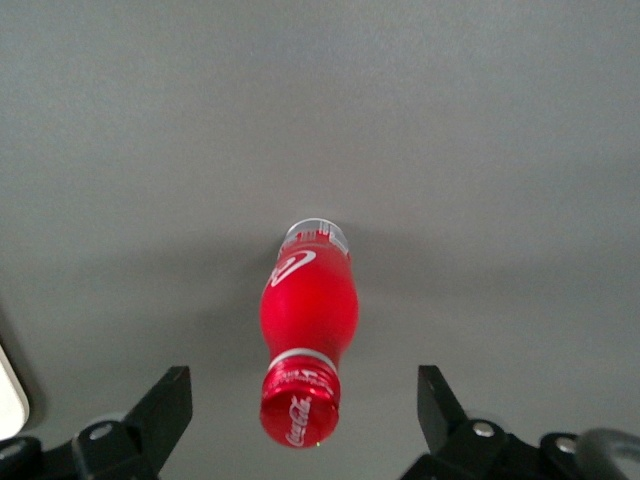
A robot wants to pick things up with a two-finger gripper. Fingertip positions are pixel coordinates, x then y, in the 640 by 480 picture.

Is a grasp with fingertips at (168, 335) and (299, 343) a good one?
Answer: No

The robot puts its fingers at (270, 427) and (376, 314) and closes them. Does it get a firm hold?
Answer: Yes

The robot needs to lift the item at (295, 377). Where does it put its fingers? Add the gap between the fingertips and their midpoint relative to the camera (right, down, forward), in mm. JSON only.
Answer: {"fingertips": [[240, 346], [369, 350]], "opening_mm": 49, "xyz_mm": [-7, 41, 147]}

